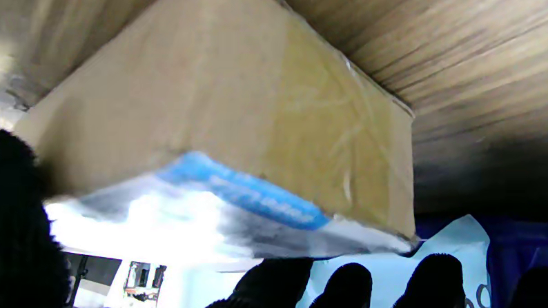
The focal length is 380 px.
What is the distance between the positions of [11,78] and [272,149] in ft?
0.363

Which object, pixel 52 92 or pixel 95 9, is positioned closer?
pixel 95 9

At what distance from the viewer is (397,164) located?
9.5 cm

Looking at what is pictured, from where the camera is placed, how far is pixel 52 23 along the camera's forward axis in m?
0.100

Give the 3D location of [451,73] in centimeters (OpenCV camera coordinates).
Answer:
(4.8, -2.2, 9.7)

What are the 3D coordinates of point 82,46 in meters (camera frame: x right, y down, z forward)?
(-0.052, -0.030, 0.107)

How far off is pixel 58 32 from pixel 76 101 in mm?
23

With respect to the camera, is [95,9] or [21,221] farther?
[95,9]

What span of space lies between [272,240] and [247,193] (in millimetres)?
28

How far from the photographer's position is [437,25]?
0.266 feet

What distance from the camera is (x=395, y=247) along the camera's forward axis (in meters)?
0.089

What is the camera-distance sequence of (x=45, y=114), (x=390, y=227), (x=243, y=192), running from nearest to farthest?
(x=243, y=192)
(x=390, y=227)
(x=45, y=114)

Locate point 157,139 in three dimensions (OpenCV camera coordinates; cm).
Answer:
(-1.7, -0.2, 5.7)

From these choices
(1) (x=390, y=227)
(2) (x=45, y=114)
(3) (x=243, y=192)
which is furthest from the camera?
(2) (x=45, y=114)

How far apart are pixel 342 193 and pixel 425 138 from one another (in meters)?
0.071

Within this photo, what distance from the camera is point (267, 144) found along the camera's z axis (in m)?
0.065

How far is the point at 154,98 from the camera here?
6.3 cm

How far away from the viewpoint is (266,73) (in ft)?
0.223

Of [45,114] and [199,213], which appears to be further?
[45,114]

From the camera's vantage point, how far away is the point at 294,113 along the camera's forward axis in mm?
71

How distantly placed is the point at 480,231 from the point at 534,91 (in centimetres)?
11.4

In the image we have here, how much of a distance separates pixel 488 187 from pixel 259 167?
0.154 m

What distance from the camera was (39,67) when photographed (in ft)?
0.398
